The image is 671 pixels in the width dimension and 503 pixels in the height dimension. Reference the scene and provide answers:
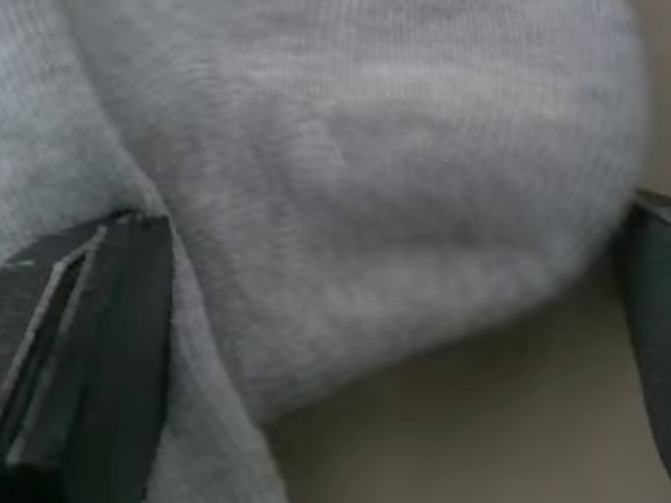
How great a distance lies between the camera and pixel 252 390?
0.092 metres

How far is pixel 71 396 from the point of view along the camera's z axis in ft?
0.207

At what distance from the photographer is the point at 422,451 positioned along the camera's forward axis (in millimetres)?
92

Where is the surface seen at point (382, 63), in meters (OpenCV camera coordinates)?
(0.006, -0.023, 0.098)

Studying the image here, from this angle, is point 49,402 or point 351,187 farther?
point 351,187

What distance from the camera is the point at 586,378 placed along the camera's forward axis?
0.304 ft

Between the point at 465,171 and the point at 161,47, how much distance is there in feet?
0.135

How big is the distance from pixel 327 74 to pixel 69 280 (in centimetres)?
4.2

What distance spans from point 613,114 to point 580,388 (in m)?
0.031

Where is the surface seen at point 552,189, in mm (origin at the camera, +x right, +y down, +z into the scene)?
(24, -7, 90)

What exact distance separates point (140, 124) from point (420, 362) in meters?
0.043

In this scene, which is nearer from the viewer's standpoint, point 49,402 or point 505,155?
point 49,402

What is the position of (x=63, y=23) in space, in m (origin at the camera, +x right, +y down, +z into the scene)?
(-0.033, -0.028, 0.094)

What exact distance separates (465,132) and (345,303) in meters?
0.024

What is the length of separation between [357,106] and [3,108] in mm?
41

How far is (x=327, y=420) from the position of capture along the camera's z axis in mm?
93

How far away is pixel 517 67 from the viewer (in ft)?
0.312

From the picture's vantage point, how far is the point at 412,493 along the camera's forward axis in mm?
92

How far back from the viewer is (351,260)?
9.4cm

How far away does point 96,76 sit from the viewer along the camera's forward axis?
96 mm

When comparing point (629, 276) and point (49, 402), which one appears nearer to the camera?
point (49, 402)
